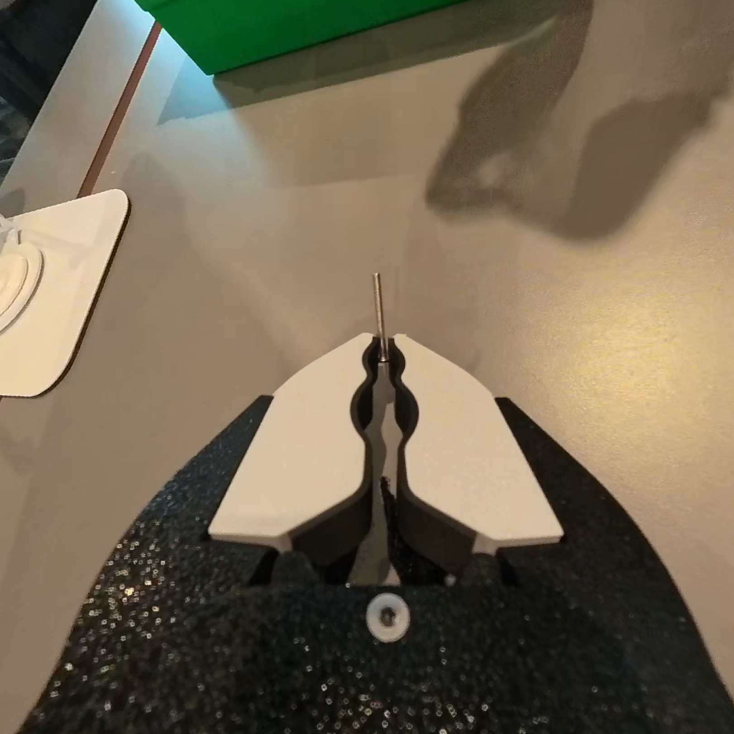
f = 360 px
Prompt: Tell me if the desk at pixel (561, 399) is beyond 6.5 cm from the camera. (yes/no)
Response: Yes

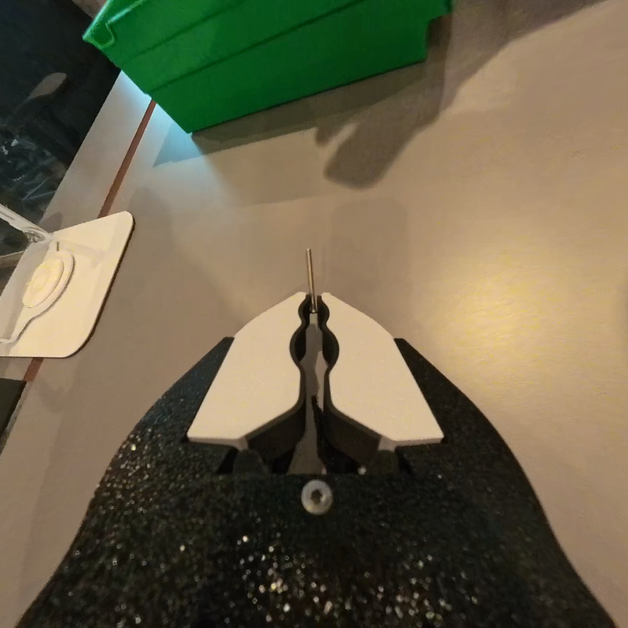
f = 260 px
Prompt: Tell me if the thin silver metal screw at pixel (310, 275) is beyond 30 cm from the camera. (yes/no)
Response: No

